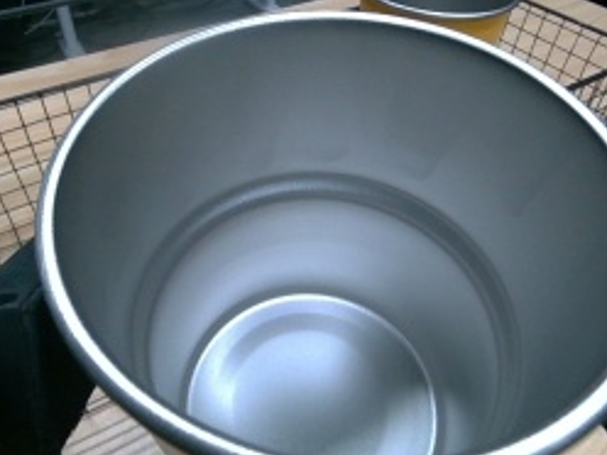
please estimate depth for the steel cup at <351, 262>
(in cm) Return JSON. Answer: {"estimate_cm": 11.0}
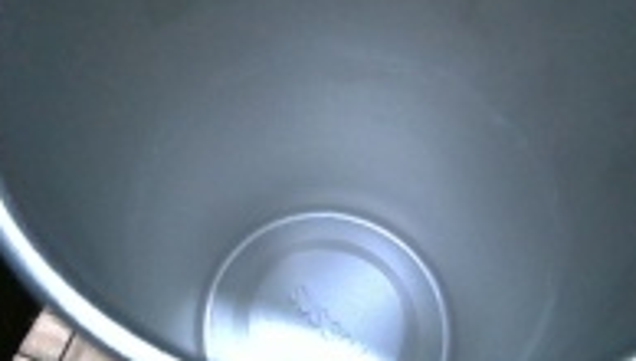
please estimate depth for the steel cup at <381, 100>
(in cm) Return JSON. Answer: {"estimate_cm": 13.5}
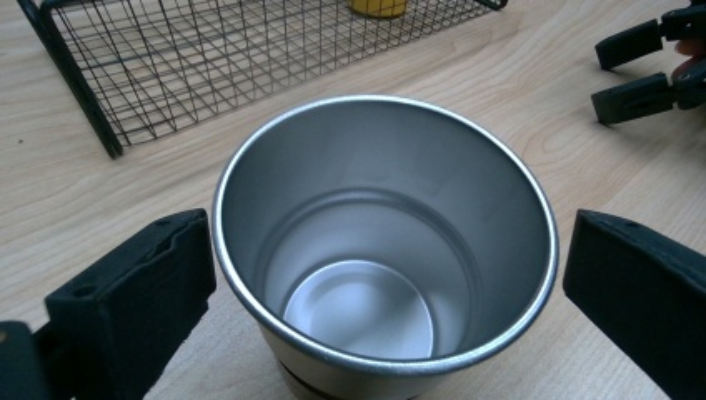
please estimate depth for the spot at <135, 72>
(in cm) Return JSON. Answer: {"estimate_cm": 24.8}
